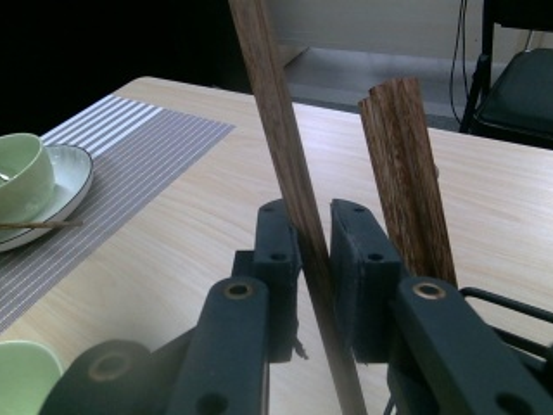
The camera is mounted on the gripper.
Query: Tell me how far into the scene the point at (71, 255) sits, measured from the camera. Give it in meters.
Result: The depth is 0.390 meters.
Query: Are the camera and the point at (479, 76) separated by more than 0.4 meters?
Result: yes
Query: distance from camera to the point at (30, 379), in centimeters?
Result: Looks like 23.2 centimeters.
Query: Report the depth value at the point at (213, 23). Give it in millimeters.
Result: 1483 millimeters, roughly.
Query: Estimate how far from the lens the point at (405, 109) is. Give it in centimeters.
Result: Estimated at 13.6 centimeters.
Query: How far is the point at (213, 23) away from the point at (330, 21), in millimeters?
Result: It's about 489 millimeters.
